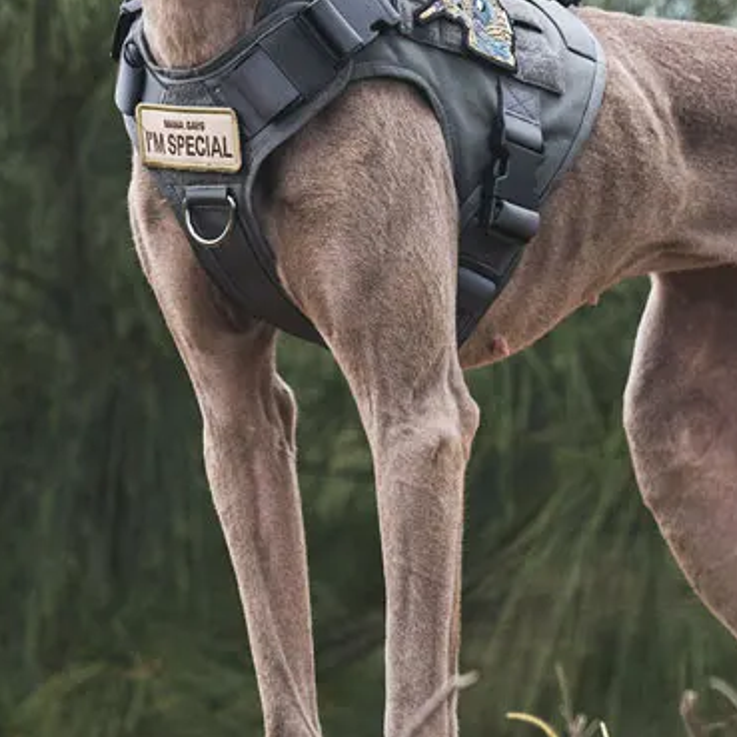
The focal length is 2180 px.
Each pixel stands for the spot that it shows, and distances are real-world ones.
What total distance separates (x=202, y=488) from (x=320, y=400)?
400 millimetres

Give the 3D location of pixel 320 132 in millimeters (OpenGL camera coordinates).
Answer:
(-61, 301, -2774)

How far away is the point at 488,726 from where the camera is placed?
228 inches

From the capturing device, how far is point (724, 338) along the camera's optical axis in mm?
3648

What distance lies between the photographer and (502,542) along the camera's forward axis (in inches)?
228

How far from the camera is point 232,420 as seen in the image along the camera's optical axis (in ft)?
10.0

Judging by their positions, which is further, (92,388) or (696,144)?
(92,388)

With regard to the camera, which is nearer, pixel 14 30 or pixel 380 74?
pixel 380 74

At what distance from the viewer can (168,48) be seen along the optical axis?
9.47 feet

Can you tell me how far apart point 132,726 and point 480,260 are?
9.20ft

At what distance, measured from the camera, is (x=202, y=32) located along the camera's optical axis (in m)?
2.85

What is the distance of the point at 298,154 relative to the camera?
2.77 m

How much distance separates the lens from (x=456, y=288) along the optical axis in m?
2.95

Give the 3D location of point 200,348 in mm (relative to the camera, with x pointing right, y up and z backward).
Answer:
(-230, 28, -3009)

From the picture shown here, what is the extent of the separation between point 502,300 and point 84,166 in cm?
274

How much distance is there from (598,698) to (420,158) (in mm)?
3264

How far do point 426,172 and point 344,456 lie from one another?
2.82 meters

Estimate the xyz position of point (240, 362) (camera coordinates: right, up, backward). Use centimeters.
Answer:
(-18, 1, -304)

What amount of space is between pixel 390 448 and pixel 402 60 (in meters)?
0.51

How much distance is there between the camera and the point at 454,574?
2.84m
